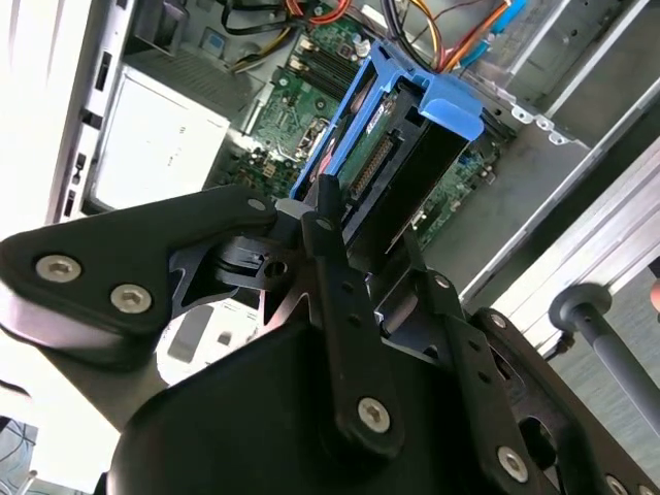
At what distance from the camera does the spot at pixel 551,222 appear? No need to be exact. About 12 in.
does the camera sit more than 2 in from the spot at pixel 322,261
Answer yes or no. Yes.
Estimate how far the spot at pixel 551,222 lies from the spot at pixel 153,461 in the physical scene. No need to be exact. About 13 in.
does the spot at pixel 153,461 sit closer to the lens than the spot at pixel 487,184 does
Answer yes or no. Yes.
